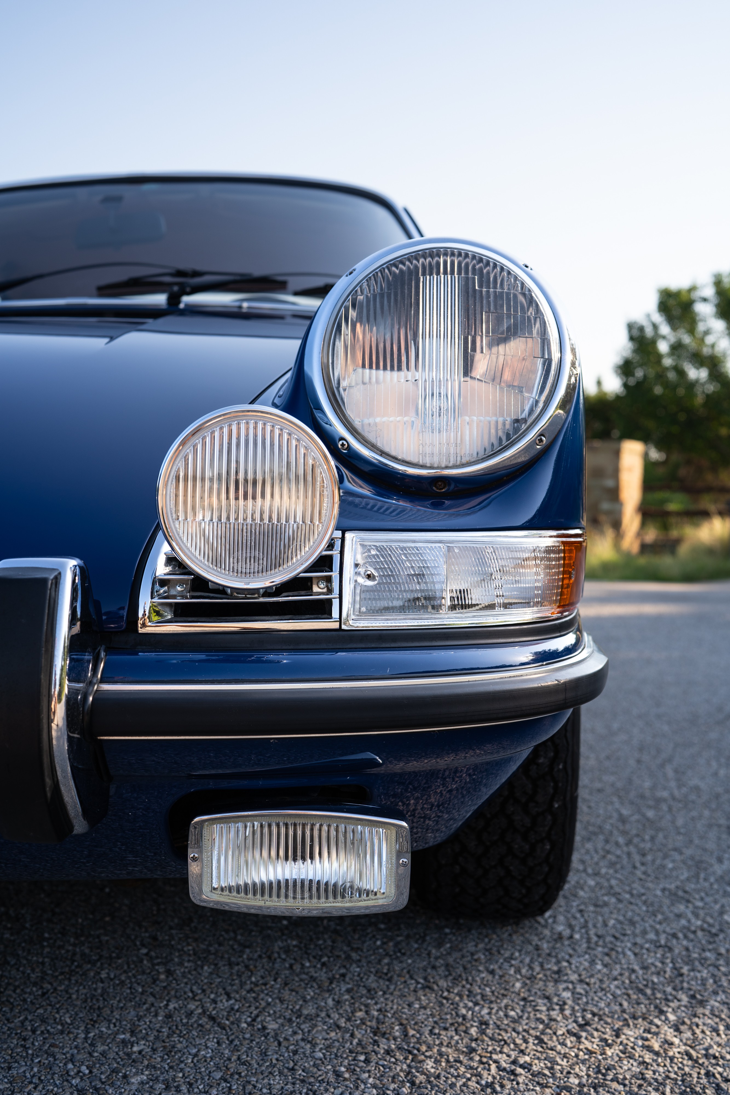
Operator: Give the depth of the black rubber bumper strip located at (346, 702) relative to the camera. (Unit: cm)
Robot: 100.9 cm
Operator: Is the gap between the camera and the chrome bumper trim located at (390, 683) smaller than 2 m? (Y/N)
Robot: Y
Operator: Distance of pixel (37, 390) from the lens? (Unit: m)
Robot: 1.132 m
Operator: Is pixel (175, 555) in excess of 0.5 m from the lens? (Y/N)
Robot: Y
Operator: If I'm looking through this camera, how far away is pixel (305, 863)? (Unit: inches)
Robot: 41.5 in
